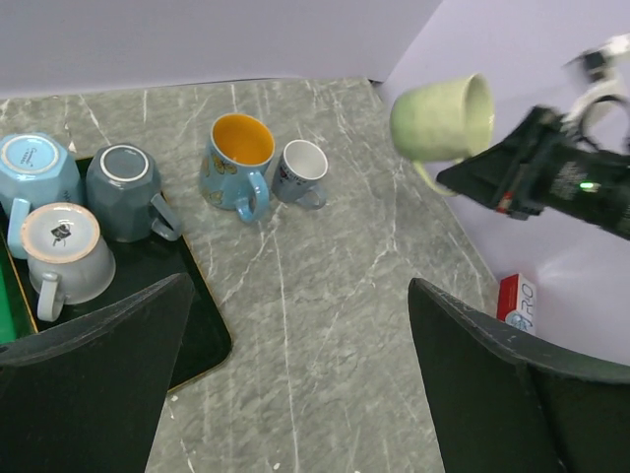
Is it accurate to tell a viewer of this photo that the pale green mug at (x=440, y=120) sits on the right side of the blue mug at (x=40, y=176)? yes
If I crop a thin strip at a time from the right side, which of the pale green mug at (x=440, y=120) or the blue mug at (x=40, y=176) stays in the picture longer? the blue mug
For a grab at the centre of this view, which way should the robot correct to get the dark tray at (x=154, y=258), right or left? left
